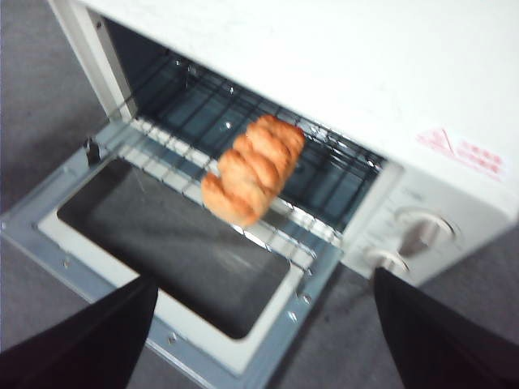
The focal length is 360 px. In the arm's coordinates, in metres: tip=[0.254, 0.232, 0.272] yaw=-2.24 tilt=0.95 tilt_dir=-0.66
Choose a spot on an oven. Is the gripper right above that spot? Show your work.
Oven: pixel (402, 184)
Going straight down, the gripper lands at: (267, 371)
Gap right in the picture ≈ 0.081 m
Gap up in the picture ≈ 0.085 m
Picture right, in the arm's axes = (cos(yaw), sin(yaw)) = (cos(-2.24), sin(-2.24)) = (-0.620, -0.784)
Picture up, in the arm's axes = (-sin(yaw), cos(yaw)) = (0.784, -0.620)
Move = gap right · picture right + gap up · picture up = 0.081 · (-0.620, -0.784) + 0.085 · (0.784, -0.620) = (0.016, -0.116) m
New position = tip + move = (0.254, 0.232) + (0.016, -0.116) = (0.270, 0.116) m
Length of the move = √(0.016² + (-0.116)²) = 0.117 m
Lined up (within 0.02 m)? 0.117 ≥ 0.02, so no
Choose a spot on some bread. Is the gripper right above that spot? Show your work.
Bread: pixel (255, 168)
Going straight down, the gripper lands at: (267, 371)
Gap right in the picture ≈ -0.010 m
Gap up in the picture ≈ 0.136 m
Picture right, in the arm's axes = (cos(yaw), sin(yaw)) = (cos(-2.24), sin(-2.24)) = (-0.620, -0.784)
Picture up, in the arm's axes = (-sin(yaw), cos(yaw)) = (0.784, -0.620)
Move = gap right · picture right + gap up · picture up = -0.010 · (-0.620, -0.784) + 0.136 · (0.784, -0.620) = (0.113, -0.076) m
New position = tip + move = (0.254, 0.232) + (0.113, -0.076) = (0.367, 0.156) m
Length of the move = √(0.113² + (-0.076)²) = 0.136 m
Lined up (within 0.02 m)? 0.136 ≥ 0.02, so no
